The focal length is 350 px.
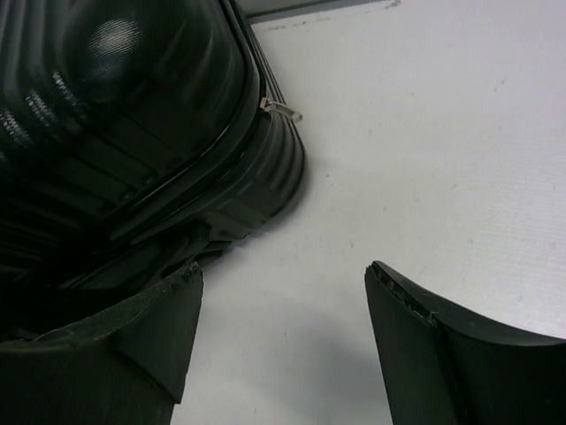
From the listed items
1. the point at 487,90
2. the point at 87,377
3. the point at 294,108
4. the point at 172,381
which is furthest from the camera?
the point at 294,108

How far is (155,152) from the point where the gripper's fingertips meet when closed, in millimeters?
108

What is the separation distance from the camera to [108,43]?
0.16 meters

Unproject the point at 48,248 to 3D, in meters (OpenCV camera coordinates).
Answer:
(-0.156, 0.022, 0.225)

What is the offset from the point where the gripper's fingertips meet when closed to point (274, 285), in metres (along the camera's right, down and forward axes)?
(-0.009, 0.040, 0.164)

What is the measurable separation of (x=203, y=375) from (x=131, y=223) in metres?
0.16

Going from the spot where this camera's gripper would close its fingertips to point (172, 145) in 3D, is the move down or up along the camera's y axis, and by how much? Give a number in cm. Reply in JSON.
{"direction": "up", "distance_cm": 6.4}

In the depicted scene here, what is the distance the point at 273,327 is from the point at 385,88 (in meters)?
0.25

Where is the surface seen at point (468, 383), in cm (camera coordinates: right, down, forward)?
(3.4, 3.2, 6.5)

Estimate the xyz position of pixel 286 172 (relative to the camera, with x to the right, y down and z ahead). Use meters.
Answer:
(-0.001, -0.035, 0.284)

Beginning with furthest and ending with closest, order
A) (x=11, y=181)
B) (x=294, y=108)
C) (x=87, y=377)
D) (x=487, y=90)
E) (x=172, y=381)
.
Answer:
(x=294, y=108)
(x=487, y=90)
(x=11, y=181)
(x=172, y=381)
(x=87, y=377)

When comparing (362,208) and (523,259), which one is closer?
(523,259)

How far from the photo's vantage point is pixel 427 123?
0.987 feet

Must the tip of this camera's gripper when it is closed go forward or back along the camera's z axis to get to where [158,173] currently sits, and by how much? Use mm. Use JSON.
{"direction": "forward", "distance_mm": 65}

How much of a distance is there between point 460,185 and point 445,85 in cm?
9.9

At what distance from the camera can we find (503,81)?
283mm

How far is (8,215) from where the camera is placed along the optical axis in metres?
0.20

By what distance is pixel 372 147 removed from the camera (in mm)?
318

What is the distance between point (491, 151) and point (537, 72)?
0.08 m

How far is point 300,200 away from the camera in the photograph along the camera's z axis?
0.33 m

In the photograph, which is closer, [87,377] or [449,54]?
[87,377]

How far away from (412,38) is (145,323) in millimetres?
361

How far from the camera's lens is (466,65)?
30.4 centimetres

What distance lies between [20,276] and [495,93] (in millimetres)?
377

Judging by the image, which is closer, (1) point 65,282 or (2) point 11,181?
(2) point 11,181

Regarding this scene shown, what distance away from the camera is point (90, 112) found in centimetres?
16.9

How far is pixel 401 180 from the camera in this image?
0.29 metres
